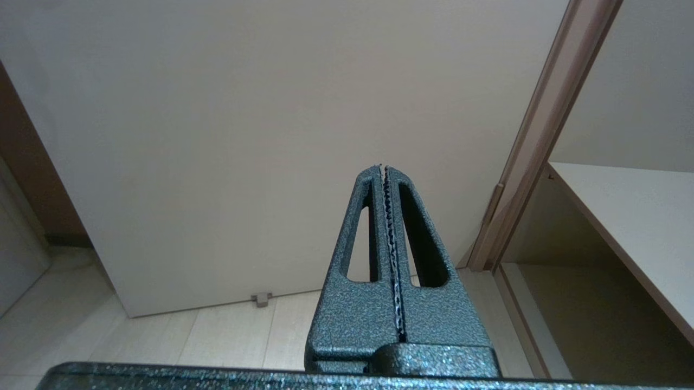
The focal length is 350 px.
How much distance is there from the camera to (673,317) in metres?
0.467

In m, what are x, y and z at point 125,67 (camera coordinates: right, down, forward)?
(-0.354, -0.204, 0.545)

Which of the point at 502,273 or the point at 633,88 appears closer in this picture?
the point at 633,88

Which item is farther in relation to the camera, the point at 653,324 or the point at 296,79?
the point at 653,324

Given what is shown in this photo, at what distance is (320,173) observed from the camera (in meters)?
0.725

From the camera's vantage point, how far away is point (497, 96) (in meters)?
0.680

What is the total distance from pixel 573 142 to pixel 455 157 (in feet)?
0.781

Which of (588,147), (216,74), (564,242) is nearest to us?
(216,74)

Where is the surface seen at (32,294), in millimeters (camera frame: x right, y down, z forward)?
(-839, 259, 912)

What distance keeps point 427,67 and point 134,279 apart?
793 mm

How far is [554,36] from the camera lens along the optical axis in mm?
620

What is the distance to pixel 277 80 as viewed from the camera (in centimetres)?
59.5

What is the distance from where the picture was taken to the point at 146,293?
2.773 ft

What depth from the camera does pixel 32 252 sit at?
0.919 metres

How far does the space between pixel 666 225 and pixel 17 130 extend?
1.419 metres

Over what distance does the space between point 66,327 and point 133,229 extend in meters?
0.367

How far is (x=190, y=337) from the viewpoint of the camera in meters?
0.841

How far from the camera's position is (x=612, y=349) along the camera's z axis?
2.564 ft

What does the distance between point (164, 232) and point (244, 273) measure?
21.4 cm

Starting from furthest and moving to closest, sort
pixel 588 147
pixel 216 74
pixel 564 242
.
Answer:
pixel 564 242 → pixel 588 147 → pixel 216 74

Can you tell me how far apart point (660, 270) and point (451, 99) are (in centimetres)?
43.2

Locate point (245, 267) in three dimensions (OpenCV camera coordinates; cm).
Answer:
(-25.4, 17.3, 85.2)

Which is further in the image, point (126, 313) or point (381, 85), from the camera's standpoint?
point (126, 313)
